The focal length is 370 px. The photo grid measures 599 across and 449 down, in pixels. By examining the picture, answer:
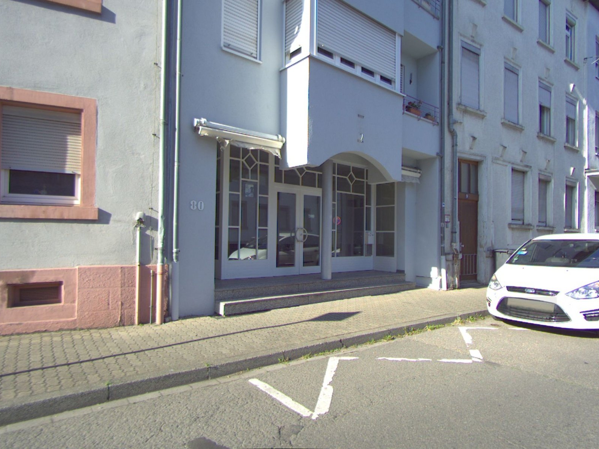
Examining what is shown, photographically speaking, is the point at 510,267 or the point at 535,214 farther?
the point at 535,214

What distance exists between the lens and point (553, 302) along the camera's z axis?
574 cm

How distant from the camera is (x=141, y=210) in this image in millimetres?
5630

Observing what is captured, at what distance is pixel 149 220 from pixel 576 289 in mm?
6767

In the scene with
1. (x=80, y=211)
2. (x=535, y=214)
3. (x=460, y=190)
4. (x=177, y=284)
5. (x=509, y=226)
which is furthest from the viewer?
(x=535, y=214)

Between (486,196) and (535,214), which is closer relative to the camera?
(486,196)

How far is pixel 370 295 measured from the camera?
26.9 ft

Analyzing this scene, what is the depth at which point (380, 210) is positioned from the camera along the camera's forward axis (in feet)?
37.3

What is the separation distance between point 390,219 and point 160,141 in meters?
7.39

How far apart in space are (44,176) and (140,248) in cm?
177

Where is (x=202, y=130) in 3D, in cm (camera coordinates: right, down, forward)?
(-161, -151, 606)

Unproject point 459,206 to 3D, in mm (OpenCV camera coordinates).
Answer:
(4746, -517, 11141)

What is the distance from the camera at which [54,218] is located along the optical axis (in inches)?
201

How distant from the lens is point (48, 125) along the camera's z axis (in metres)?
5.26

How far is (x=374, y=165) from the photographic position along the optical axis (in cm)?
828

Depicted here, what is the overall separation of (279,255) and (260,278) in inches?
216

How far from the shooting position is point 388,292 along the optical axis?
8.88 meters

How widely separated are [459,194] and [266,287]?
22.5 feet

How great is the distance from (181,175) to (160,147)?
1.73 feet

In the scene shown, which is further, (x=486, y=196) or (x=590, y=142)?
(x=590, y=142)

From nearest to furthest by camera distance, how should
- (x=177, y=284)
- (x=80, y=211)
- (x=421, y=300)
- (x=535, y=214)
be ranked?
(x=80, y=211)
(x=177, y=284)
(x=421, y=300)
(x=535, y=214)

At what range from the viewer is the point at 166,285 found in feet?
18.8

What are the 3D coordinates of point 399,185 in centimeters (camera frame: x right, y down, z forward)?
(273, -103, 1024)
